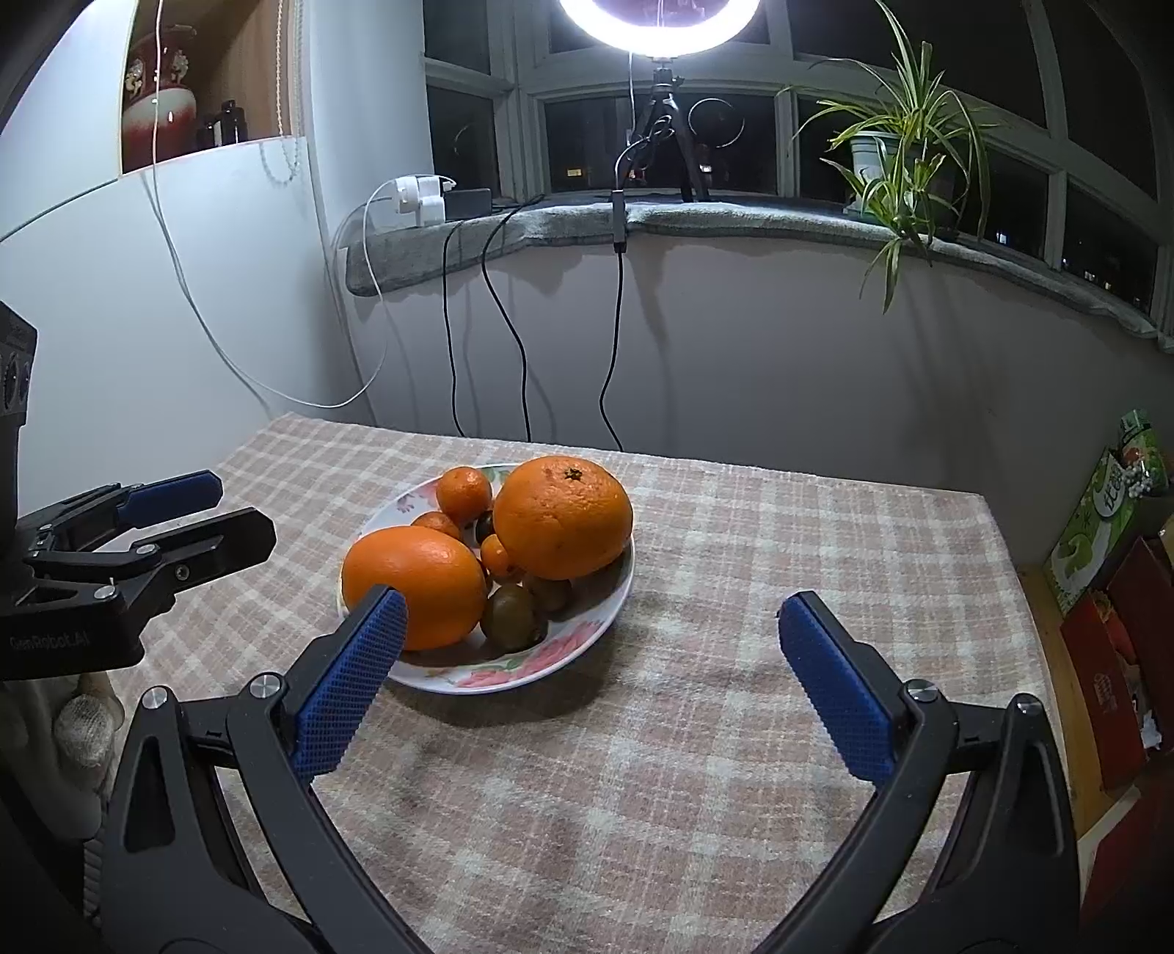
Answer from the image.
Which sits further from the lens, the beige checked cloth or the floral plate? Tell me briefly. The floral plate is deeper.
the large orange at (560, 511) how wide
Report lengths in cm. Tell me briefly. It's about 6.6 cm across.
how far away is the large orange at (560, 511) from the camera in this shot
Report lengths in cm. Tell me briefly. That's 20.7 cm.
